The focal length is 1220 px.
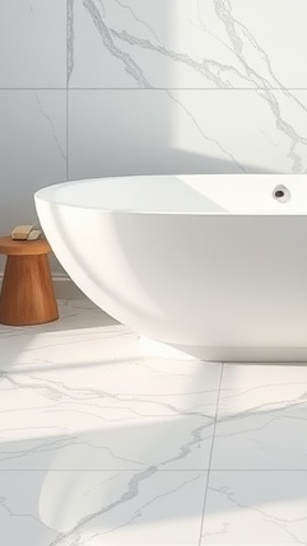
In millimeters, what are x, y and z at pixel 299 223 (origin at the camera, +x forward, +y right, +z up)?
(3400, 407, 137)

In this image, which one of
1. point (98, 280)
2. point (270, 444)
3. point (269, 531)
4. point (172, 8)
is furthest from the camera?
point (172, 8)

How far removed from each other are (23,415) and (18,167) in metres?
1.58

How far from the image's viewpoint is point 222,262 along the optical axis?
346 cm

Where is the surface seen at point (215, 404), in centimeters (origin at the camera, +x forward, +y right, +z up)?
(333, 17, -35)

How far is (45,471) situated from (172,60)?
83.0 inches

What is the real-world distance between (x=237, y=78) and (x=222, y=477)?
82.9 inches

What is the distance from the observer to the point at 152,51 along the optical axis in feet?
14.8

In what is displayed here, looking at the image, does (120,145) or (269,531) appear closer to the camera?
(269,531)

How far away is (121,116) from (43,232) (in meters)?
0.66

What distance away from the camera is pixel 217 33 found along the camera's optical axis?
4478 millimetres

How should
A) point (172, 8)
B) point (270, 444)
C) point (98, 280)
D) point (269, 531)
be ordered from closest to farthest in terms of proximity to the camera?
point (269, 531) < point (270, 444) < point (98, 280) < point (172, 8)

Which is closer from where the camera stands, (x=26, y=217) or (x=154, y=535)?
(x=154, y=535)

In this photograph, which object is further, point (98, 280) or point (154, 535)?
point (98, 280)

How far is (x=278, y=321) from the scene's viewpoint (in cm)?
357

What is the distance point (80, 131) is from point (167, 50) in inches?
17.5

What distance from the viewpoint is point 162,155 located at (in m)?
4.56

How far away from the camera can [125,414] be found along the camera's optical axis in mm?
3252

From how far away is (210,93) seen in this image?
14.8ft

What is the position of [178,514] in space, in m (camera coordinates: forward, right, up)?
(2.54, 0.05, -0.48)

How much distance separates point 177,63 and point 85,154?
1.60 feet

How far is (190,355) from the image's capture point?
3.80m

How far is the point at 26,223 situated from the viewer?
4685mm
